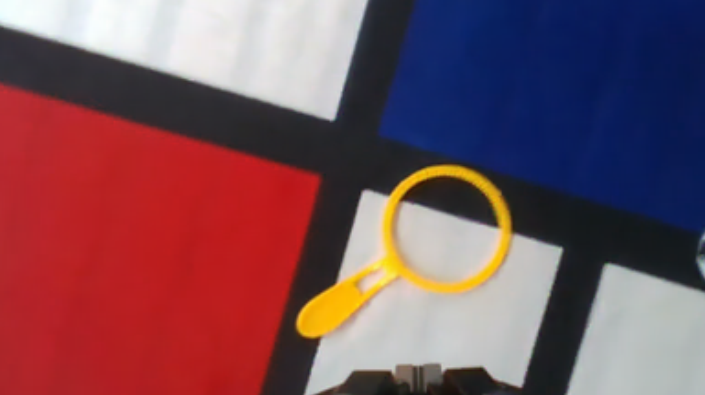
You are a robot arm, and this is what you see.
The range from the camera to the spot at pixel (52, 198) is 40.0 cm.
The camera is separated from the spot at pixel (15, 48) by 39.4 cm.
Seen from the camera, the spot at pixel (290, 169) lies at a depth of 38.6 cm.
